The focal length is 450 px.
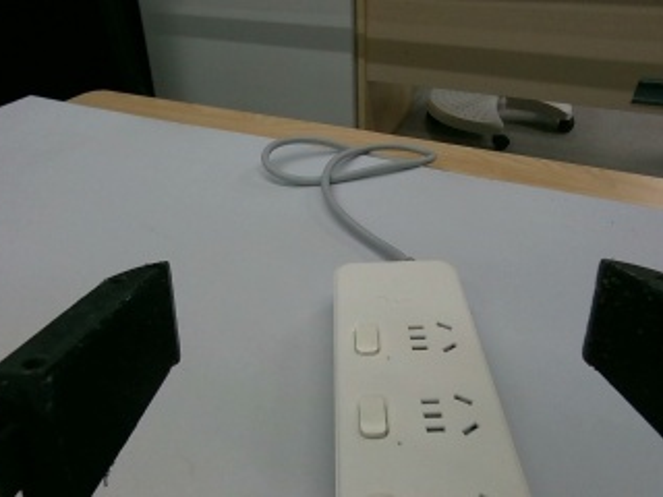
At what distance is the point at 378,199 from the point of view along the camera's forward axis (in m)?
0.368

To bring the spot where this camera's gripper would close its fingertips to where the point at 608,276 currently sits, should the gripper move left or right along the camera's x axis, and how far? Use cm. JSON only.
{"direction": "right", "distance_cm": 4.4}

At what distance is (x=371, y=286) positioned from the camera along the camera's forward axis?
0.812 ft

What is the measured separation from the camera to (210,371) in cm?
24.2

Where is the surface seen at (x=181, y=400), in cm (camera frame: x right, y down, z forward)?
(-7.6, 7.8, 22.9)

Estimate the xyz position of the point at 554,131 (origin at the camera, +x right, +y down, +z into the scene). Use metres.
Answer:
(0.934, -0.491, 1.860)

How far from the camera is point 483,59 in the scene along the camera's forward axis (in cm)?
126.7

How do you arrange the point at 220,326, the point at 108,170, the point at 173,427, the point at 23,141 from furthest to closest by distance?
1. the point at 23,141
2. the point at 108,170
3. the point at 220,326
4. the point at 173,427

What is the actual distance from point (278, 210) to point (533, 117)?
1.930 meters

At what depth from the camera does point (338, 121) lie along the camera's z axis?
1.545m

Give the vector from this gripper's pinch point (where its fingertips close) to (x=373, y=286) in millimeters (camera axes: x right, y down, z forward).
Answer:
(12, 13, 135)

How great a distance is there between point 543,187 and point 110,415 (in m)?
0.409

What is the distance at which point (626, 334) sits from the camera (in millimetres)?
85

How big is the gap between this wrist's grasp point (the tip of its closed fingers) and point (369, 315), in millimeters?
122

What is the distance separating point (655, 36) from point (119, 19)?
1402 mm

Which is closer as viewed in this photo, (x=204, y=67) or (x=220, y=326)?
(x=220, y=326)

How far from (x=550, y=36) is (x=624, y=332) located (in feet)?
4.381

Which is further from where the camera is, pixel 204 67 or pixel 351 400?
pixel 204 67

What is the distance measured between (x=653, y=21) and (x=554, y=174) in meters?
0.984

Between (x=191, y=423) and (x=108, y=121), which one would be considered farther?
(x=108, y=121)

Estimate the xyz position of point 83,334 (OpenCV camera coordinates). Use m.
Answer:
(-0.037, 0.013, 0.068)

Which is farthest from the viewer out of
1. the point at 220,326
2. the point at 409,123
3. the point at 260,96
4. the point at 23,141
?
the point at 409,123

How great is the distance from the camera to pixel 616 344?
87 millimetres

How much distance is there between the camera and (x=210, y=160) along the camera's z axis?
0.436 meters

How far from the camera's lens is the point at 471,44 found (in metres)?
1.261

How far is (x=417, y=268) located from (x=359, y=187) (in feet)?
0.472

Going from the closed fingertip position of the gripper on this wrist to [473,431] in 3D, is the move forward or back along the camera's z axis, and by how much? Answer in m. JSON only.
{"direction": "forward", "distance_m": 0.067}
